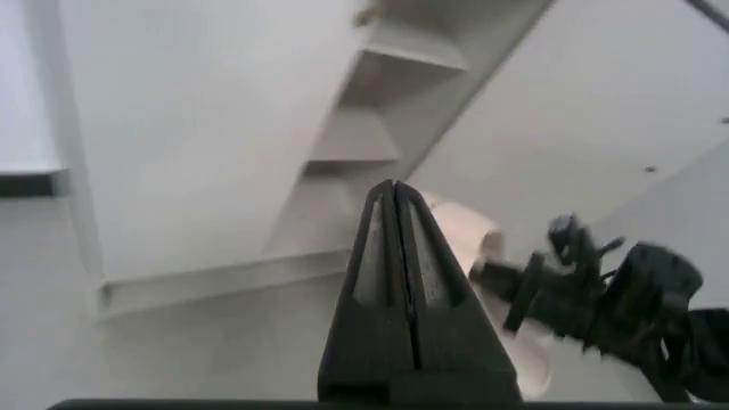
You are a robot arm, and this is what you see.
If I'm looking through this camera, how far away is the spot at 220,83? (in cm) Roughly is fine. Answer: 29 cm.
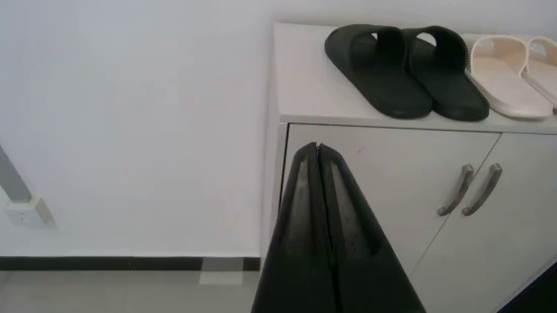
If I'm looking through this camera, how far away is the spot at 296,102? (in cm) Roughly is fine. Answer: 31 cm.
